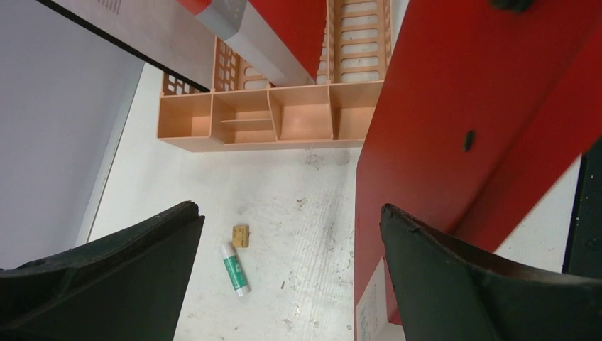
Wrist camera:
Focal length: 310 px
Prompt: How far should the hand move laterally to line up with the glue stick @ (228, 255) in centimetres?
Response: 10.2 cm to the left.

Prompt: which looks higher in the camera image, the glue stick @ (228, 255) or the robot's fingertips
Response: The robot's fingertips.

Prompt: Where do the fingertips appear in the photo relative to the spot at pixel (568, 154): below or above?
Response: Below.

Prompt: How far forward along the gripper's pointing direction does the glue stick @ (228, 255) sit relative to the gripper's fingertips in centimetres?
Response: Roughly 11.5 cm.

